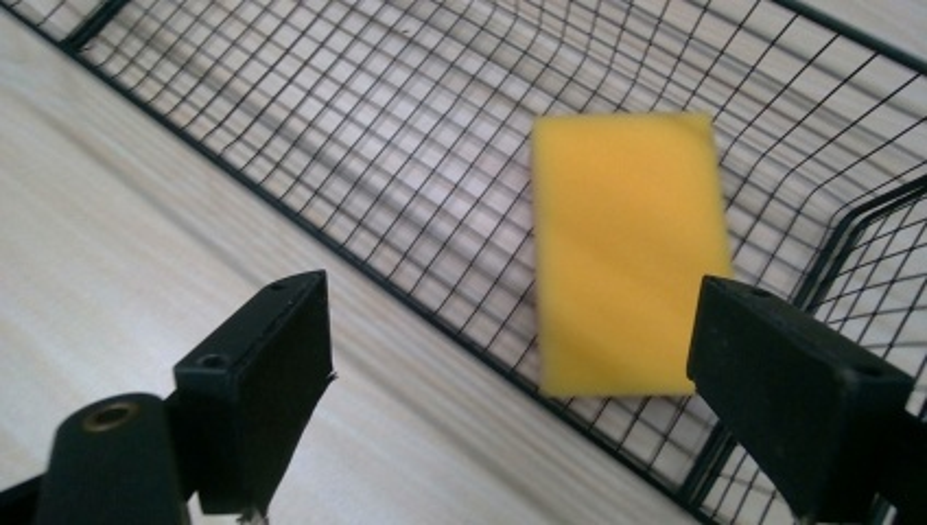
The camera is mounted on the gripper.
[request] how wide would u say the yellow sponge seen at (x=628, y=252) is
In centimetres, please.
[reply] My estimate is 7.0 cm.
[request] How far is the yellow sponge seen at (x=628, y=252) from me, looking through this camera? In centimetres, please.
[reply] Around 17.4 cm.
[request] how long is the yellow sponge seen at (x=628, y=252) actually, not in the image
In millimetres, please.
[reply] Around 107 mm, longest side.
